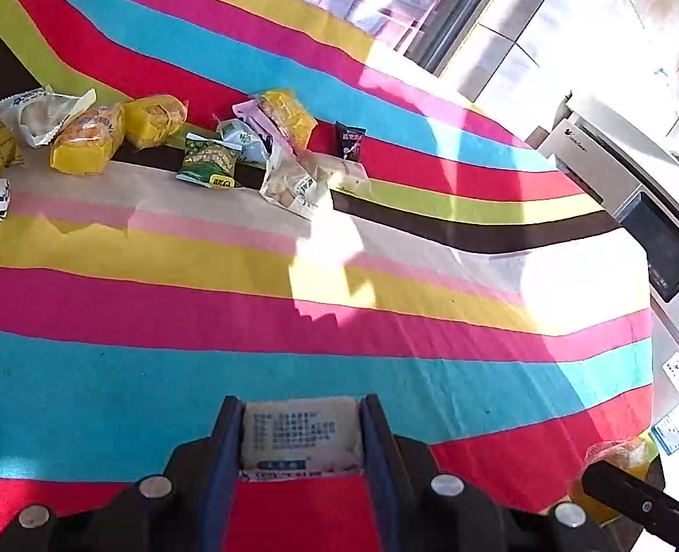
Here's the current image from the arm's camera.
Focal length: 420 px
Input: Give the depth of pixel column 196, row 330 relative to the camera.
A. 88 centimetres B. 42 centimetres C. 20 centimetres
Output: C
Input: Give the depth of pixel column 556, row 315 relative to the camera.
A. 31 centimetres B. 12 centimetres C. 51 centimetres D. 19 centimetres
Output: C
Input: Give the depth of pixel column 522, row 296 relative to the camera.
A. 102 centimetres B. 51 centimetres C. 25 centimetres
Output: B
Input: Give the depth of pixel column 135, row 185 relative to the camera.
A. 26 centimetres B. 13 centimetres
Output: A
Input: Give the depth of pixel column 336, row 71 relative to the camera.
A. 25 centimetres B. 13 centimetres C. 48 centimetres D. 7 centimetres
Output: C
Input: Give the depth of pixel column 262, row 495 relative to the camera.
A. 15 centimetres B. 24 centimetres
Output: A
Input: distance camera pixel column 173, row 219
A. 26 centimetres B. 56 centimetres
Output: A
